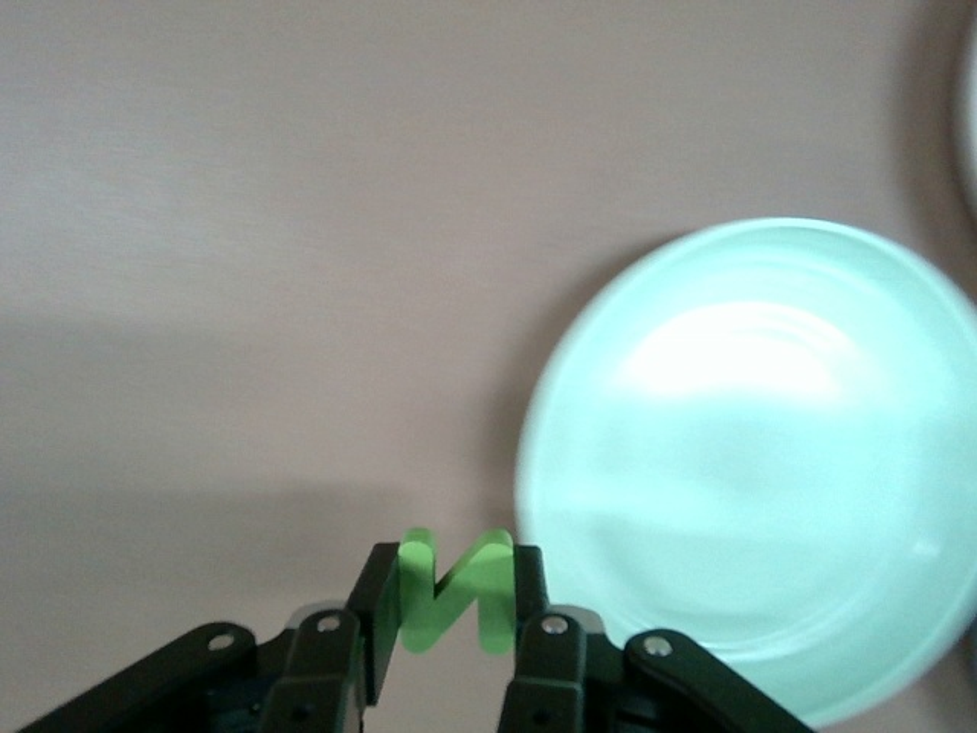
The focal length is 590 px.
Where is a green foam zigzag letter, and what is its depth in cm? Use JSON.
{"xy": [452, 600], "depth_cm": 14.5}
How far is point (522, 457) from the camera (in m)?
0.230
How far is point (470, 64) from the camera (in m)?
0.215
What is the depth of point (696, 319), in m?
0.224
